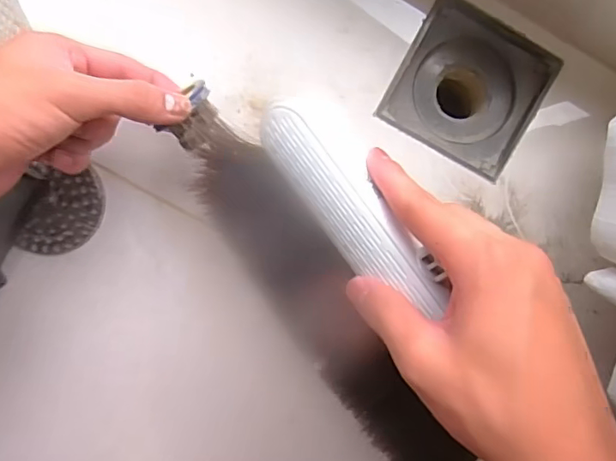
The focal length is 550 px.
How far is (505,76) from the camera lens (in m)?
0.388

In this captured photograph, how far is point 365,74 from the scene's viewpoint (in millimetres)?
385

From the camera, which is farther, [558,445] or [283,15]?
[283,15]

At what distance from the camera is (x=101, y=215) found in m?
0.409

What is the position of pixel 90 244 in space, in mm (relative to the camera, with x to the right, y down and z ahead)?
(-152, 10, 413)

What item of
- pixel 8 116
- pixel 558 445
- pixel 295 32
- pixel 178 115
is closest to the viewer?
pixel 558 445

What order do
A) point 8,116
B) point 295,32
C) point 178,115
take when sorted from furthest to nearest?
point 295,32 > point 178,115 > point 8,116

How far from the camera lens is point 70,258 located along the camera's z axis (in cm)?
41.5

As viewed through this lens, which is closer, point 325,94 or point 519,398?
point 519,398

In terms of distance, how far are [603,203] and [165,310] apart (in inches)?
12.16

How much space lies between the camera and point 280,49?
1.282 feet

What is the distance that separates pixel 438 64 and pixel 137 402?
1.113ft

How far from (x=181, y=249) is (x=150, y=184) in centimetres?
5.1

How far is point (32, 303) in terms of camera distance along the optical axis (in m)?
0.422

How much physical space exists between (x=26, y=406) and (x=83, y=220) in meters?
0.149

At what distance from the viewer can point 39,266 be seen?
1.365 ft

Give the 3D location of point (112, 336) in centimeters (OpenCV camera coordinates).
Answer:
(-14.0, 7.7, 42.4)

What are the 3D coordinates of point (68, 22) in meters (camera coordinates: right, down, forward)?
(-0.161, -0.142, 0.394)

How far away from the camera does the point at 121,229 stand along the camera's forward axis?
41.1 cm

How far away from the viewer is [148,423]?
16.87 inches

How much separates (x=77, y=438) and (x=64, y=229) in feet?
0.518

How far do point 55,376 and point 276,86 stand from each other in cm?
26.9

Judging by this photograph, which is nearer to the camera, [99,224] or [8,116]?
[8,116]
